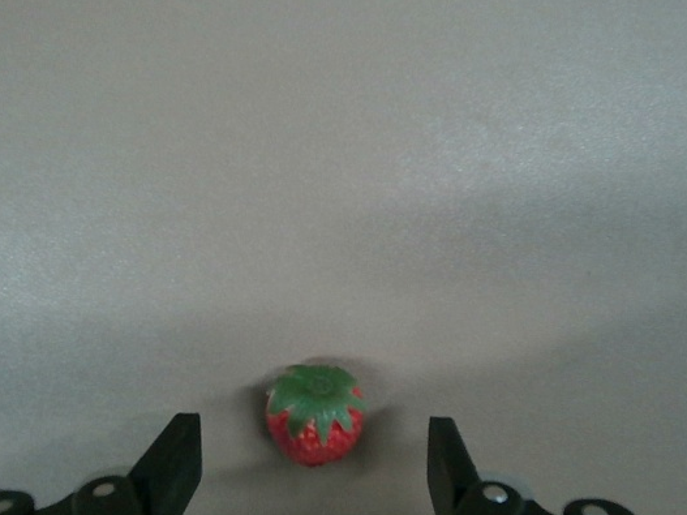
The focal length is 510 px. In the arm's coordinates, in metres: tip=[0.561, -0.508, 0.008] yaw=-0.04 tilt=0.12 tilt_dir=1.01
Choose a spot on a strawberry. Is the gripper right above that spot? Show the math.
Strawberry: at (317, 404)
Spot straight below the gripper: (313, 454)
Error right in the picture: about 0.002 m
Error up in the picture: about 0.019 m
Picture right, in the arm's axes = (cos(yaw), sin(yaw)) = (cos(-0.04), sin(-0.04)) = (0.999, -0.040)
Picture up, in the arm's axes = (-sin(yaw), cos(yaw)) = (0.040, 0.999)
Move = error right * picture right + error up * picture up = 0.002 * (0.999, -0.040) + 0.019 * (0.040, 0.999) = (0.003, 0.019) m
Target = tip + move = (0.561, -0.508) + (0.003, 0.019) = (0.564, -0.489) m
Length of the move = sqrt(0.003^2 + 0.019^2) = 0.019 m
Lined up (within 0.02 m)? 0.019 < 0.02, so yes
